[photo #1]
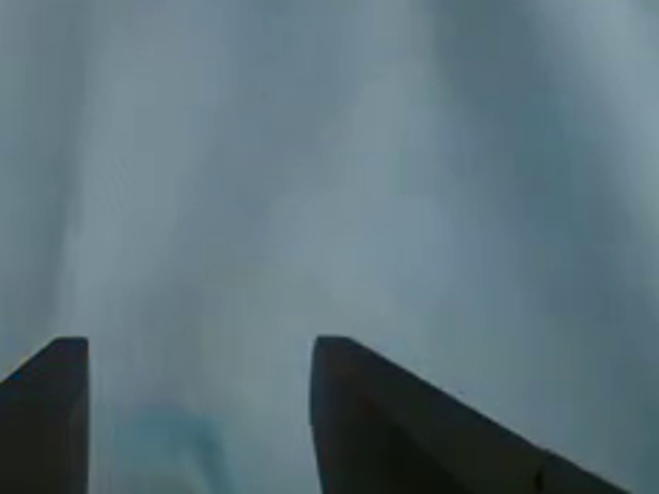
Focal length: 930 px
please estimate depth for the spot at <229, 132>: Approximately 18.5 cm.
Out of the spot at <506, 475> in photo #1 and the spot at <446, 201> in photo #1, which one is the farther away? The spot at <446, 201> in photo #1 is the farther one.
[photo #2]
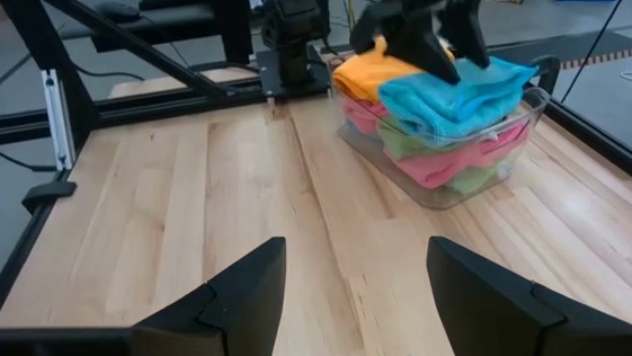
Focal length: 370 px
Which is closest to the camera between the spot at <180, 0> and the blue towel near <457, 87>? It's the blue towel near <457, 87>.
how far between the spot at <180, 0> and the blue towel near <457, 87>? ~84.0 cm
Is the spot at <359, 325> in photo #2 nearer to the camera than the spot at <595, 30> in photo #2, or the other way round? the spot at <359, 325> in photo #2
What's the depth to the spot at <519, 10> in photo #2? I'd estimate 383.1 cm.
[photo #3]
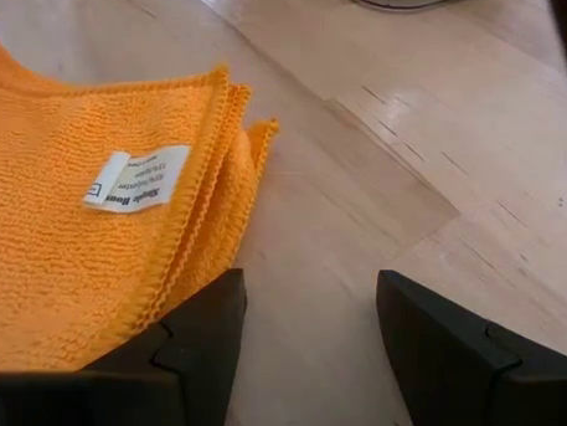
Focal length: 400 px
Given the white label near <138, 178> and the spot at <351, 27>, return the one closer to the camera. The white label near <138, 178> is nearer.
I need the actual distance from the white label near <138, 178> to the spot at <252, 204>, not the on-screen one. Best guess: 3.7 cm.
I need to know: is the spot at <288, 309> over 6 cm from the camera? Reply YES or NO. YES
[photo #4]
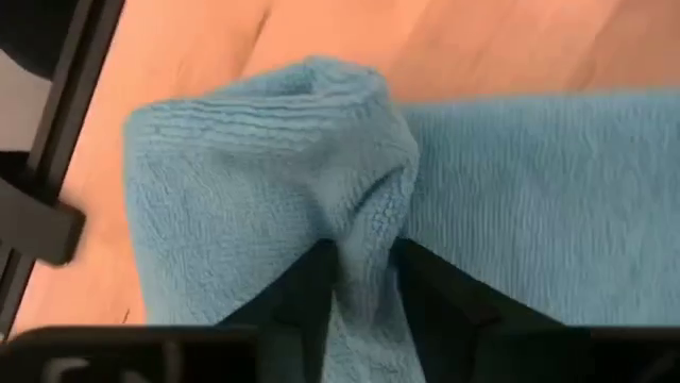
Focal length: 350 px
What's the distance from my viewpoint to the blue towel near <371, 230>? The depth is 10.1 cm.
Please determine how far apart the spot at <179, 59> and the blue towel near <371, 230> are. approx 9.5 cm
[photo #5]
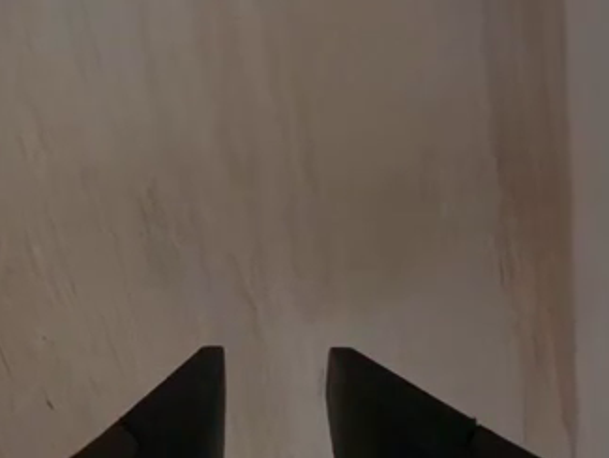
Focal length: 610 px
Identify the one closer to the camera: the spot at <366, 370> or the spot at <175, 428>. The spot at <175, 428>, by the look of it.
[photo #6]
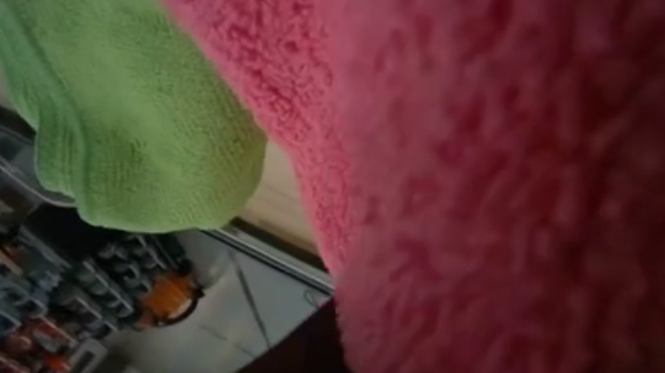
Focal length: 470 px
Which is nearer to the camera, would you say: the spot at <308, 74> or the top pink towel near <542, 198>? The top pink towel near <542, 198> is closer.
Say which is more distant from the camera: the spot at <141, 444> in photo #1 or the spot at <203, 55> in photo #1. The spot at <203, 55> in photo #1 is more distant.
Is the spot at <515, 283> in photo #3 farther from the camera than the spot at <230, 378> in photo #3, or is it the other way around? The spot at <515, 283> in photo #3, it's more distant.
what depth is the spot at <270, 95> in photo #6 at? Maybe 9.2 cm.
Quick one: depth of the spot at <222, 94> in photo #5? 11.2 cm or so.
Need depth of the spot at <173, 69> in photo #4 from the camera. It's roughly 12.8 cm from the lens.
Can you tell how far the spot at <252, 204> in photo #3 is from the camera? Looks like 12.5 cm.
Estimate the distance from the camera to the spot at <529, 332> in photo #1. Somewhere near 17.4 cm.
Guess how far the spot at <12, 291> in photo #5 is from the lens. Looks like 11.7 cm.
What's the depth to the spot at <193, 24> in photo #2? Around 93.7 cm.
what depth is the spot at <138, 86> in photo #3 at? It's 14.7 cm away.
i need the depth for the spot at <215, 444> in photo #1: Around 16.4 cm.
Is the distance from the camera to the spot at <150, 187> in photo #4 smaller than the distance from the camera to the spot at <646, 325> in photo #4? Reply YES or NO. NO
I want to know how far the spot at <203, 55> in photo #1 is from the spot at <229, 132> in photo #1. It comes to 1.9 cm.
